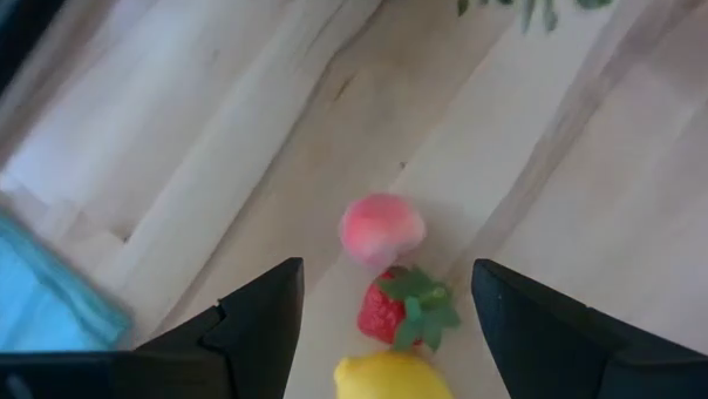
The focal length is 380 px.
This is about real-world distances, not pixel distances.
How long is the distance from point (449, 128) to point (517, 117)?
0.03m

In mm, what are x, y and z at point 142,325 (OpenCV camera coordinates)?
(-102, 61, 181)

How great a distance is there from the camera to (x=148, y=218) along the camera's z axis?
0.18 metres

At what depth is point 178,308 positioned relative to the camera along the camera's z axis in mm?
180

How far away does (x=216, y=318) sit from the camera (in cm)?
6.8

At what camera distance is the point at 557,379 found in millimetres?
69

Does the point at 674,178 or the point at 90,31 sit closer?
the point at 674,178

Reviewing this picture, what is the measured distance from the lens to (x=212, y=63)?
185mm

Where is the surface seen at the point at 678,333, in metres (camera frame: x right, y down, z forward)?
(0.140, 0.058, 0.161)

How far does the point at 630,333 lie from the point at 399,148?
125mm

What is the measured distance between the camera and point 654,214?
16.5 centimetres

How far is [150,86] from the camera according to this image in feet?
0.61

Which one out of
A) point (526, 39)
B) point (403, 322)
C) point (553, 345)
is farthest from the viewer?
point (526, 39)

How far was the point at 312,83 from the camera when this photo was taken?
0.18m

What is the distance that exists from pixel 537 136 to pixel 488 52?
0.04 meters

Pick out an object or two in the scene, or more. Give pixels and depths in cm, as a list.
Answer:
- pink fruit (381,225): 15.3 cm
- small yellow lemon (393,385): 14.4 cm
- teal cloth (36,304): 18.3 cm
- red strawberry (406,310): 14.7 cm

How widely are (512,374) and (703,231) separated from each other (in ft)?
0.47

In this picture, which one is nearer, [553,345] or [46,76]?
[553,345]
